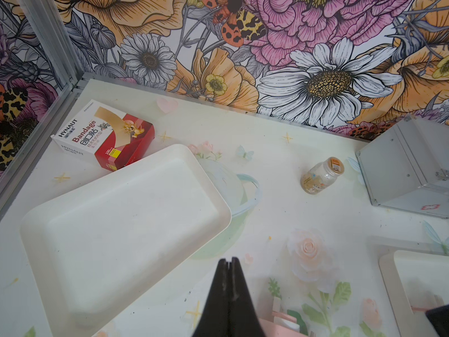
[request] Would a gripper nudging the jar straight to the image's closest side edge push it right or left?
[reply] right
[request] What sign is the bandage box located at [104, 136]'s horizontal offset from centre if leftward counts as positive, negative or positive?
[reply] positive
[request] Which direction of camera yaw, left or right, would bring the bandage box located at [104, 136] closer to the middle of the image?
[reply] left
